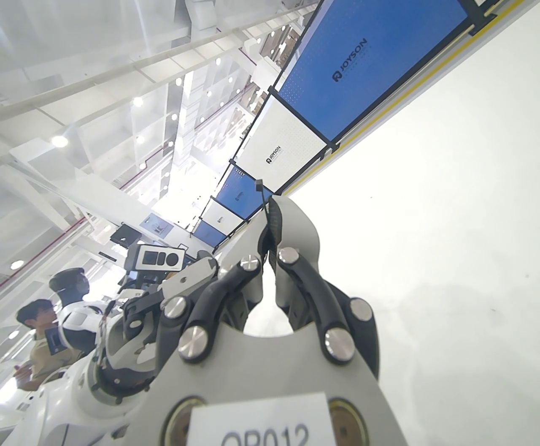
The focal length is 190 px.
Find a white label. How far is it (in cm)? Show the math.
Pixel: (298, 420)
Opposite edges: (190, 419), (330, 419)
Size in pixels = 330 - 190 = 140 px
True size ≈ 3.4 cm
Depth = focal length × true size / size in pixels = 190 × 3.4 / 140 = 4.6 cm
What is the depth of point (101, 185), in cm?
322.7
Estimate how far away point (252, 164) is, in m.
2.538
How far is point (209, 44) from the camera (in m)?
4.000
